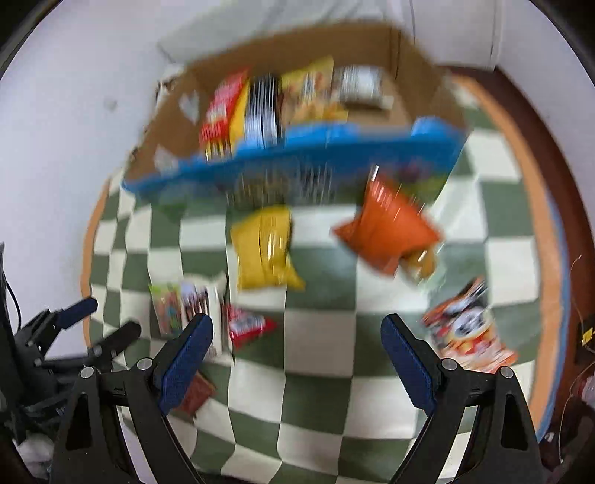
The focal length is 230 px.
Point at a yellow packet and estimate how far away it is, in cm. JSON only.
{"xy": [261, 237], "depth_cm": 23.8}
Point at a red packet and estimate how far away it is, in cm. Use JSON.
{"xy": [244, 325], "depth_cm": 25.4}
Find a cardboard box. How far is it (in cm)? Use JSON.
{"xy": [426, 91], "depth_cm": 16.6}
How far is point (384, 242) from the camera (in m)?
0.19
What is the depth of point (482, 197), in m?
0.20
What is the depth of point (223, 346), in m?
0.27
